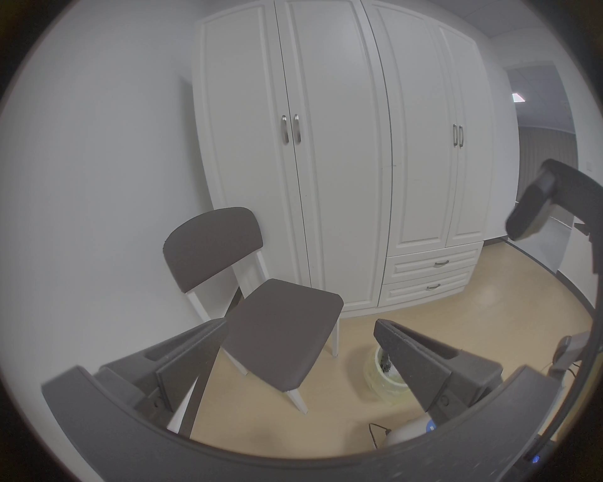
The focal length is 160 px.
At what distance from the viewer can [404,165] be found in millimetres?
579

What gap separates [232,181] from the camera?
62.0cm

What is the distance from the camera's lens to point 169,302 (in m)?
0.576

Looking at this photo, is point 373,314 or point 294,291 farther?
point 373,314

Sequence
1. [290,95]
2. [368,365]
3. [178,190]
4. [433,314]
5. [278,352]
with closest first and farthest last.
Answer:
[278,352] < [290,95] < [368,365] < [178,190] < [433,314]

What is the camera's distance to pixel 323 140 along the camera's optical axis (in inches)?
21.82

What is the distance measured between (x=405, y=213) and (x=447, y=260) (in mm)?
478

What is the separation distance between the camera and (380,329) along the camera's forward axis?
8.4 cm

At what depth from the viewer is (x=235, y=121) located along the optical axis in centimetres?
52.0

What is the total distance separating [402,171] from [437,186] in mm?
218

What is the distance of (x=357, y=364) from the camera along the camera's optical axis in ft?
2.248

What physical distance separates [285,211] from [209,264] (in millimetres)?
362

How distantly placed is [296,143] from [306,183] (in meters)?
0.160

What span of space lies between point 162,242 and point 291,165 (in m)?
0.641

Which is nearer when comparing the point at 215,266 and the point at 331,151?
the point at 215,266

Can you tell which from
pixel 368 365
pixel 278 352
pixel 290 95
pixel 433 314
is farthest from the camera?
pixel 433 314

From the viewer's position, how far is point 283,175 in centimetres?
61.4

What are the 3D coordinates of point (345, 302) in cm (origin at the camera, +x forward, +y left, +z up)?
(90.3, -26.2, -35.9)

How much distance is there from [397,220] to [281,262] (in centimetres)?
58.6

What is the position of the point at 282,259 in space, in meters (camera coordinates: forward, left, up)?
(0.776, 0.089, -0.083)

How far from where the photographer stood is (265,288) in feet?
2.253

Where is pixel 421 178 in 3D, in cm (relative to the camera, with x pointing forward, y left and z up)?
(59.7, -54.2, 28.4)

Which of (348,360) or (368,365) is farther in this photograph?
(348,360)
